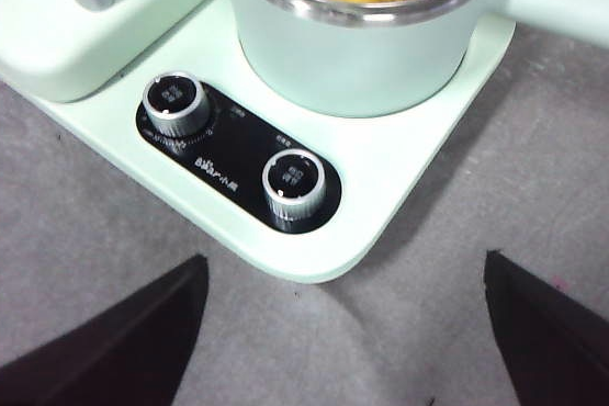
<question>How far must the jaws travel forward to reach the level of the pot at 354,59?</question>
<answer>0.149 m</answer>
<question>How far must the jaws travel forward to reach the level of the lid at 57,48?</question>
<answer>0.173 m</answer>
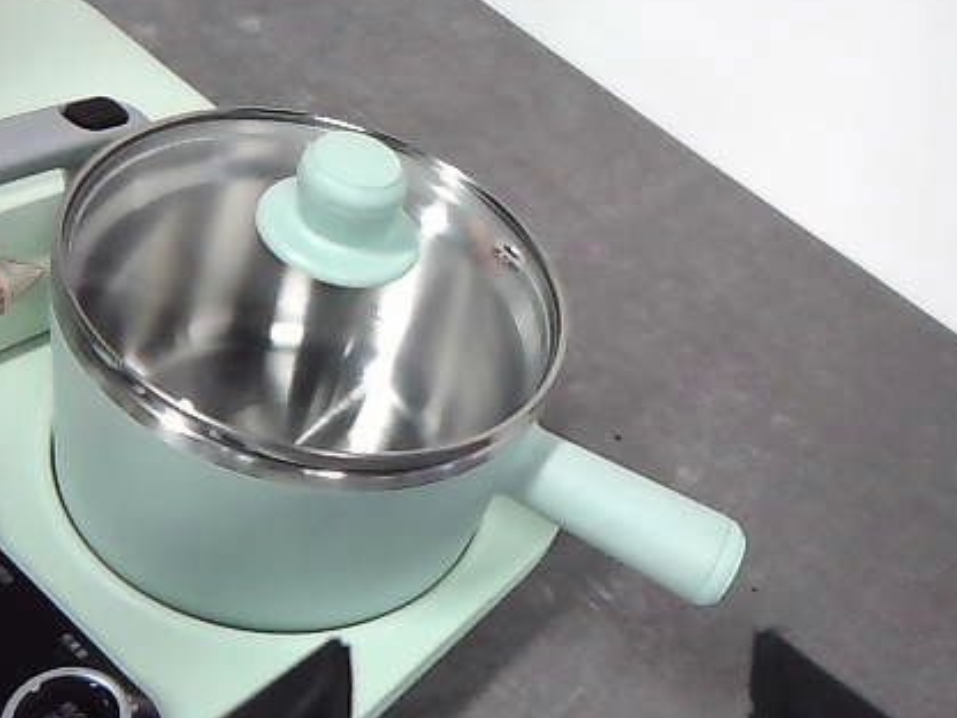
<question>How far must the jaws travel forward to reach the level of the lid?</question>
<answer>0.239 m</answer>
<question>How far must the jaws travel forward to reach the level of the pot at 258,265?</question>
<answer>0.236 m</answer>
